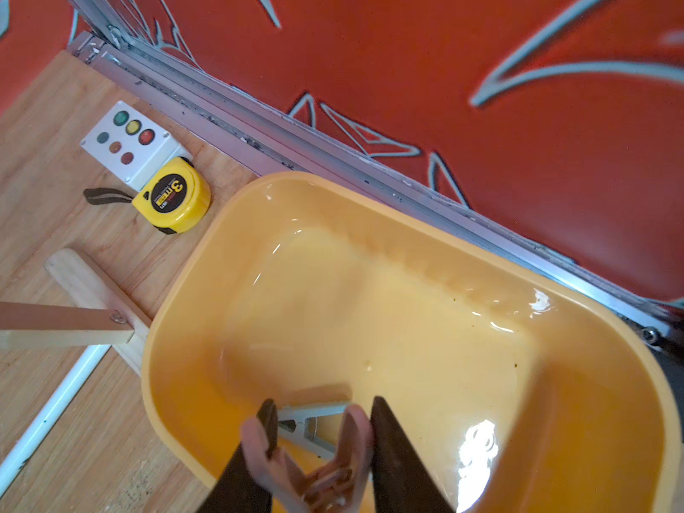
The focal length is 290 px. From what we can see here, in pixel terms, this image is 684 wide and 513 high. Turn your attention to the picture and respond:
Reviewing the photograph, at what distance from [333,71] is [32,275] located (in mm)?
340

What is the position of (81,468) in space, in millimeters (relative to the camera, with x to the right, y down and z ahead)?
(-202, 153, 214)

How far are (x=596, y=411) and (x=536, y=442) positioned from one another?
0.122 ft

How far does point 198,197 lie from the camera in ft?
0.78

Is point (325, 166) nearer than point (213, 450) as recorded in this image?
No

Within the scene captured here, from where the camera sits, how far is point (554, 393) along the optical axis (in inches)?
7.29

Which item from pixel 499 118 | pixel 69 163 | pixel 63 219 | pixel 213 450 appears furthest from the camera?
pixel 69 163

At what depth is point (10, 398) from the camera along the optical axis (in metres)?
0.24

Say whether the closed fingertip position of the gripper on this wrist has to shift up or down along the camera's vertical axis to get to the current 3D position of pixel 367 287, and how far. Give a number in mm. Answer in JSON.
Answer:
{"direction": "up", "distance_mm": 27}

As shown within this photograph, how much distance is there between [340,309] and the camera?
0.714ft

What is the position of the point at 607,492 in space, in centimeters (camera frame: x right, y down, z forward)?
(13.0, 10.8, 15.1)

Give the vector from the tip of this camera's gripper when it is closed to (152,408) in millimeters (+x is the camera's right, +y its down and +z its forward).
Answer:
(-99, 29, 57)

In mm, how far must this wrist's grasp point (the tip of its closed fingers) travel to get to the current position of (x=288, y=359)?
123

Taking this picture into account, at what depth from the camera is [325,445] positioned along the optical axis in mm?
190

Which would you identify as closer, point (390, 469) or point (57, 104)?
point (390, 469)

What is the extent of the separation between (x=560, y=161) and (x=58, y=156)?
1.556 ft

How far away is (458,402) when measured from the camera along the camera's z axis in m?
0.19

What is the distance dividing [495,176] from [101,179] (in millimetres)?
379

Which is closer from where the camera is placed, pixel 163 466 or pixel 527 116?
pixel 527 116

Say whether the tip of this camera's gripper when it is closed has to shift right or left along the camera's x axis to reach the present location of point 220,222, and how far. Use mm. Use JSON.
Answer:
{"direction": "left", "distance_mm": 73}

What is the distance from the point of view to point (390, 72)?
0.20 meters

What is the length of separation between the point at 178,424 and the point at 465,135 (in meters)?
0.25

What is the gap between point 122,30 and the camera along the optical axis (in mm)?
405

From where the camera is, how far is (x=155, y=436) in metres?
0.21

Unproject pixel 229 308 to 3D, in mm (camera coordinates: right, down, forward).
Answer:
(-87, 37, 218)

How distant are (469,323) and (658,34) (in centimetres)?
15.5

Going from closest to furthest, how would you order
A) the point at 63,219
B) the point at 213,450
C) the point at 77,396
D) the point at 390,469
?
the point at 390,469, the point at 213,450, the point at 77,396, the point at 63,219
